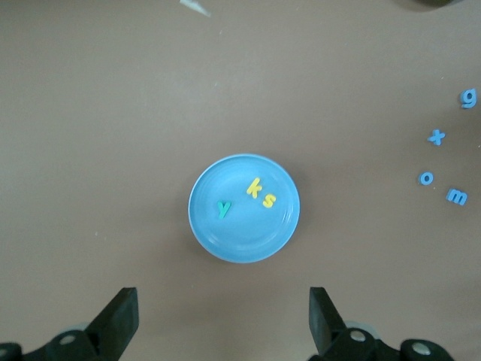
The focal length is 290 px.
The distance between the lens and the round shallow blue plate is 53.1 centimetres.
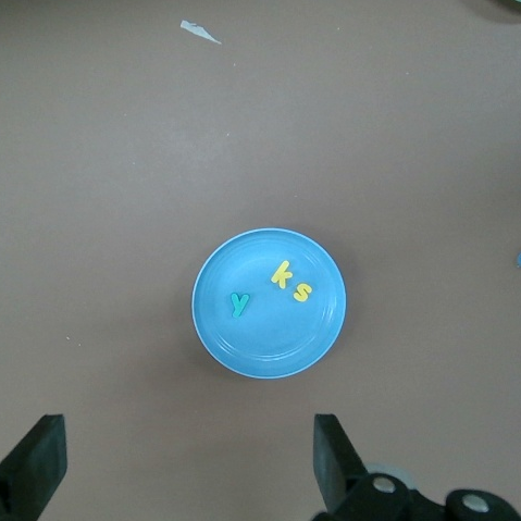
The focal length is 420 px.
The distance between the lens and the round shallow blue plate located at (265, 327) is 55.9 centimetres.
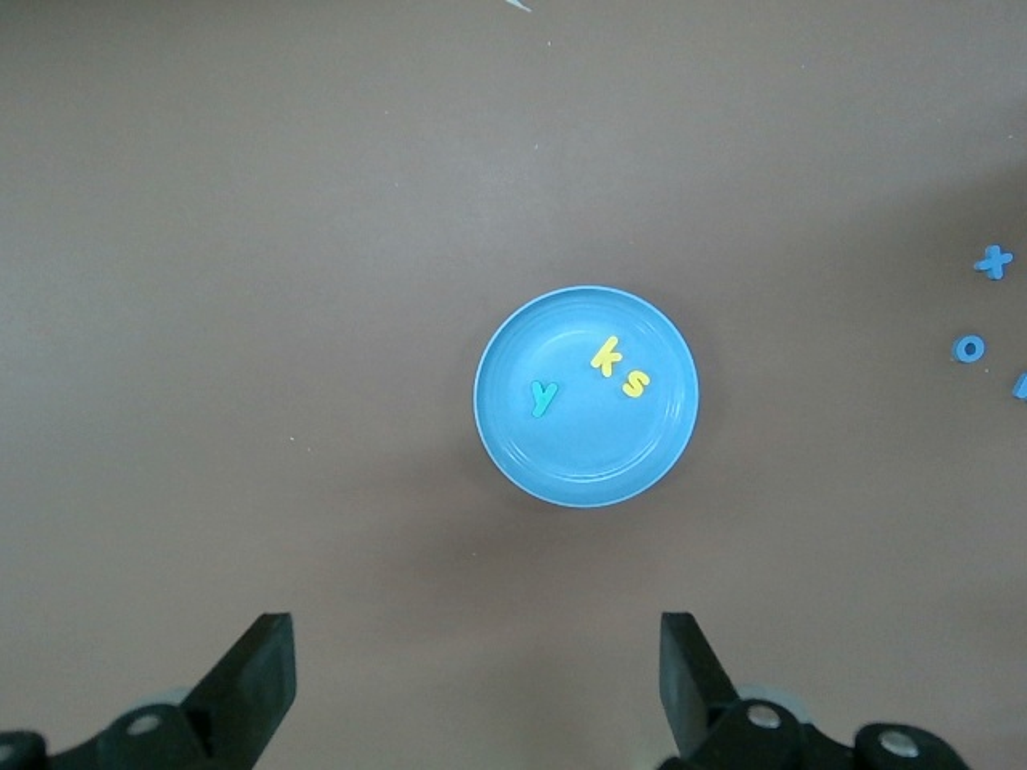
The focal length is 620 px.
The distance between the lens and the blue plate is 56.1 centimetres.
